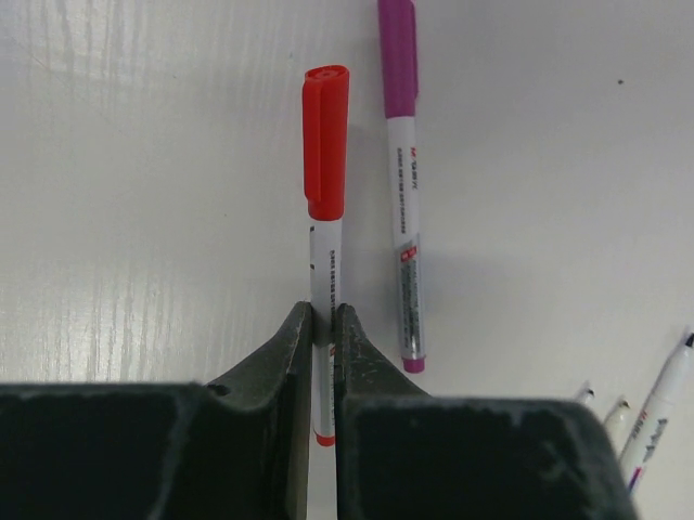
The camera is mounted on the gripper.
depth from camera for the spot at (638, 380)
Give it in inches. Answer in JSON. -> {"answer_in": 8.2}
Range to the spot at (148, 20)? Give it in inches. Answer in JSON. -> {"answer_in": 5.3}
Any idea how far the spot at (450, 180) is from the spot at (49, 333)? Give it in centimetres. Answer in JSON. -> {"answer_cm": 15.7}
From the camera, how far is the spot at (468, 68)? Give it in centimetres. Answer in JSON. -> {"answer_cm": 15.8}
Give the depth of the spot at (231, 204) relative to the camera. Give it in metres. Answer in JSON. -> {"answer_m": 0.151}
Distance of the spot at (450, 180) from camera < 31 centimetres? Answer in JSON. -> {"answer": true}
